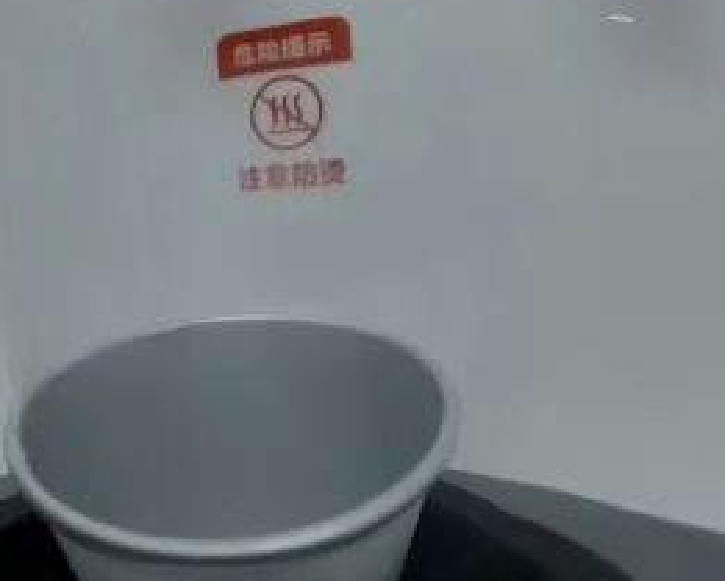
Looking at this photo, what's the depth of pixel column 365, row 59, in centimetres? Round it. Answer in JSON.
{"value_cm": 10}

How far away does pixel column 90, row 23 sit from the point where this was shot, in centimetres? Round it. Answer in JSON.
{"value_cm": 9}

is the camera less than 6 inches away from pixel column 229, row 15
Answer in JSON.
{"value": true}

